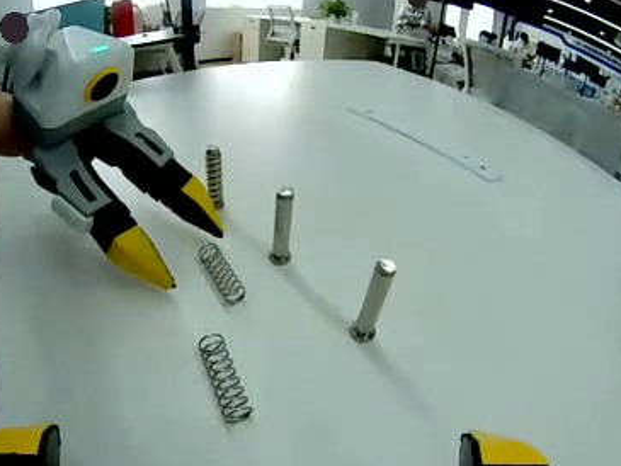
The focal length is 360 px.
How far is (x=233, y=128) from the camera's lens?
489mm

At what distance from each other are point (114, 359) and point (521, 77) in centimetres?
117.7

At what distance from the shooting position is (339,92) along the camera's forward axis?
71.8 cm

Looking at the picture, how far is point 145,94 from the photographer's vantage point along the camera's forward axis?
63.2 centimetres

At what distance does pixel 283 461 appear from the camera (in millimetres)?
153

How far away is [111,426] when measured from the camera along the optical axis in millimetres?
148

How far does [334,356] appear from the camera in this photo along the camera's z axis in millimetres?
210

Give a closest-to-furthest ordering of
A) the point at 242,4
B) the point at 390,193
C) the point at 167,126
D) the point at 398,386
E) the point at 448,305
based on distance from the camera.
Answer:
the point at 398,386 < the point at 448,305 < the point at 390,193 < the point at 167,126 < the point at 242,4

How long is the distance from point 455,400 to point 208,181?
0.258 metres

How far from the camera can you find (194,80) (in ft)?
2.394

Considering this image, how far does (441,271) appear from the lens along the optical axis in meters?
0.289

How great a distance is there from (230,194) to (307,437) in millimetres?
241

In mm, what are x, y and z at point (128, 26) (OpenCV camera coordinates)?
(-1207, -1517, 2023)

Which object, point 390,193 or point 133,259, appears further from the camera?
point 390,193

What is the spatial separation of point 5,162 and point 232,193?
0.363 metres

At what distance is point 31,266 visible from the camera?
0.230m

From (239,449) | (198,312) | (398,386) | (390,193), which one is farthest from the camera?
(390,193)

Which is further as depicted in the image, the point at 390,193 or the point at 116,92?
the point at 390,193

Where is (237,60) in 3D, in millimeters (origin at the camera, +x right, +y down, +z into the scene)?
(-846, -2217, 4160)

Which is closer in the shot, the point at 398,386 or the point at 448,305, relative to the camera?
the point at 398,386

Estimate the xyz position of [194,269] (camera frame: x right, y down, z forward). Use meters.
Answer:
(-0.085, 0.027, 0.254)

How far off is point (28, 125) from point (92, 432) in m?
0.195

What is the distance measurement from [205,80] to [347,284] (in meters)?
0.649
